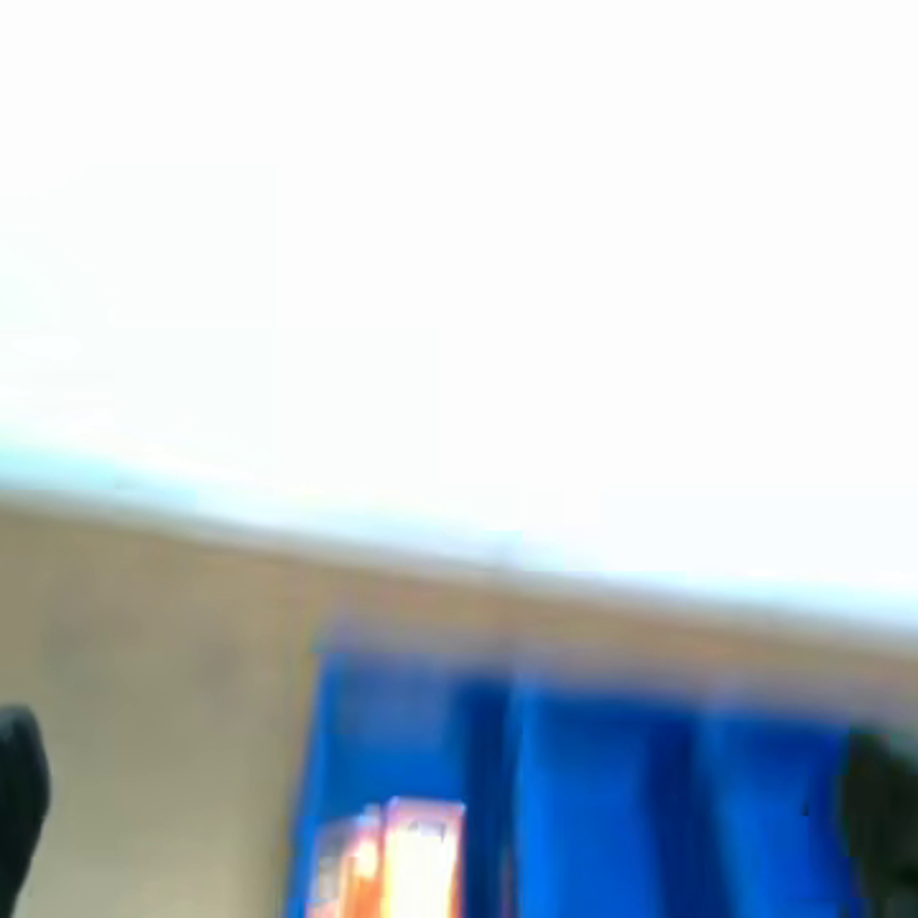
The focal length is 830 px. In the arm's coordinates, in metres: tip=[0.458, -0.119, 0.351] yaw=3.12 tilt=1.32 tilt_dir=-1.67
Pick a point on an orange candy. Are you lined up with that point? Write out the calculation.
Orange candy: at (388, 855)
Spot straight below the gripper: below the image
Offset right in the image: about 0.057 m
Offset up in the image: about 0.123 m
Image right, in the arm's axes = (cos(yaw), sin(yaw)) = (cos(3.12), sin(3.12)) = (-1.000, 0.022)
Image up, in the arm's axes = (-sin(yaw), cos(yaw)) = (-0.022, -1.000)
Move = offset right * image right + offset up * image up = 0.057 * (-1.000, 0.022) + 0.123 * (-0.022, -1.000) = (-0.060, -0.122) m
Target = tip + move = (0.458, -0.119) + (-0.060, -0.122) = (0.398, -0.241) m
Length of the move = sqrt((-0.060)^2 + (-0.122)^2) = 0.136 m
Lined up (within 0.02 m)? 0.136 >= 0.02, so no
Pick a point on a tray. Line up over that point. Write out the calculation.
Tray: at (608, 781)
Spot straight below the gripper: below the image
Offset right in the image: about 0.186 m
Offset up in the image: about 0.193 m
Image right, in the arm's axes = (cos(yaw), sin(yaw)) = (cos(3.12), sin(3.12)) = (-1.000, 0.022)
Image up, in the arm's axes = (-sin(yaw), cos(yaw)) = (-0.022, -1.000)
Move = offset right * image right + offset up * image up = 0.186 * (-1.000, 0.022) + 0.193 * (-0.022, -1.000) = (-0.190, -0.189) m
Target = tip + move = (0.458, -0.119) + (-0.190, -0.189) = (0.268, -0.308) m
Length of the move = sqrt((-0.190)^2 + (-0.189)^2) = 0.268 m
Already lined up (within 0.02 m)? 0.268 >= 0.02, so no
